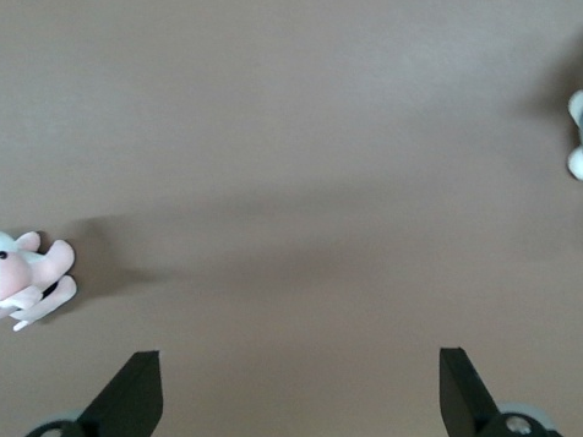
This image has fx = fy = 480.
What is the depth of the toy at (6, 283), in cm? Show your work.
Physical size ≈ 10.1 cm
Edges: (6, 234), (6, 315)
Apparent size = 315 − 234 = 81 px
Distance from the camera = focal length × physical size / apparent size = 480 × 10.1 / 81 = 59.9 cm
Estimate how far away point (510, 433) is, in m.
0.101
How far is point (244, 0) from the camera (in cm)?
62.6
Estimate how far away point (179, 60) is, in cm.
64.5
